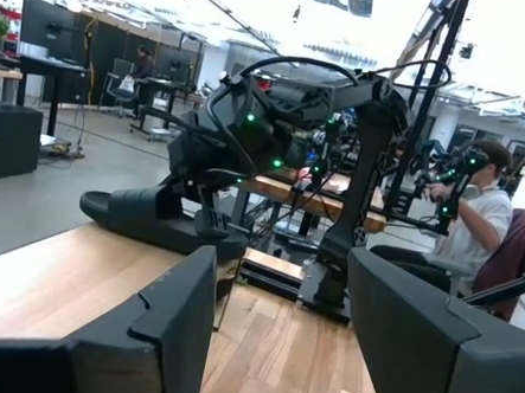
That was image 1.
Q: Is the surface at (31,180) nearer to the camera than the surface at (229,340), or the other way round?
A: The surface at (229,340)
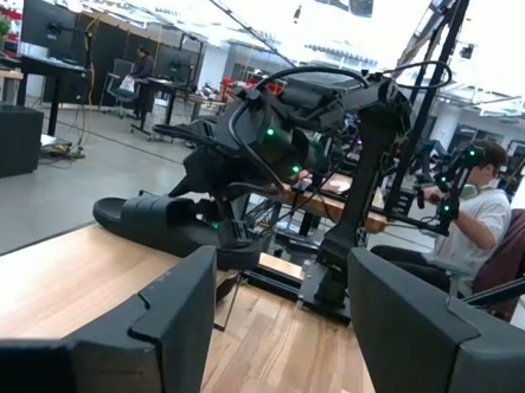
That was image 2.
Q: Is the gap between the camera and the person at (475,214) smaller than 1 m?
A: No
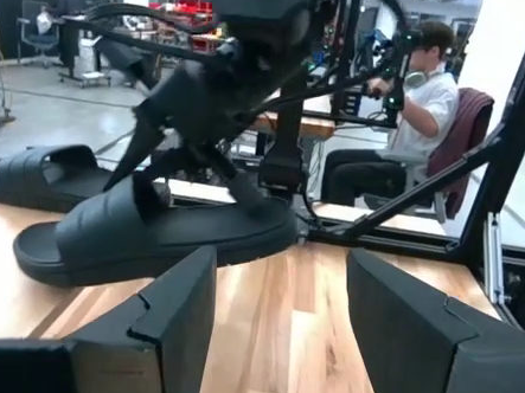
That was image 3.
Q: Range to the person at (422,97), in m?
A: 1.91 m
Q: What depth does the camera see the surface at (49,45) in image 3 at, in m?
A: 4.78 m
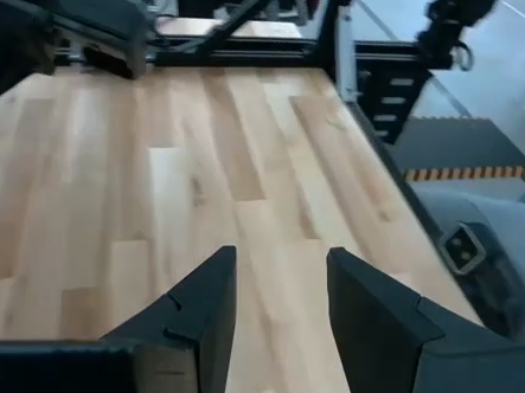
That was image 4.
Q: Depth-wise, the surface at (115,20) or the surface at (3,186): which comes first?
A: The surface at (115,20)
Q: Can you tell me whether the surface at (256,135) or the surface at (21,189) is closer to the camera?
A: The surface at (21,189)
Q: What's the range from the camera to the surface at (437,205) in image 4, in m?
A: 0.57 m
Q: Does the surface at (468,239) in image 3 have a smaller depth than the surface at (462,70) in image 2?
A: Yes
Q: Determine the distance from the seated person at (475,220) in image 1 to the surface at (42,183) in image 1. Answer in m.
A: 3.24 m
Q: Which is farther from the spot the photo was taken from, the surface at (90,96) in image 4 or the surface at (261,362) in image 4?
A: The surface at (90,96) in image 4
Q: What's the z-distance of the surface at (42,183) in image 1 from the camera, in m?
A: 3.24 m
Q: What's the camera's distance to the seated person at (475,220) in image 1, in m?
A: 1.90 m
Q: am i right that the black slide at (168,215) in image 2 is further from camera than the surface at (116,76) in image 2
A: No
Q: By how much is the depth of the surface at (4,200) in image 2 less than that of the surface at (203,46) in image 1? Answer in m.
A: 2.43 m
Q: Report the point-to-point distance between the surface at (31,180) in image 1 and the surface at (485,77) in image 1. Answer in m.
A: 5.03 m
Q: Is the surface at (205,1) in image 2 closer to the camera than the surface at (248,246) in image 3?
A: No
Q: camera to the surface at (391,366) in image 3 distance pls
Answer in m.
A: 0.08 m
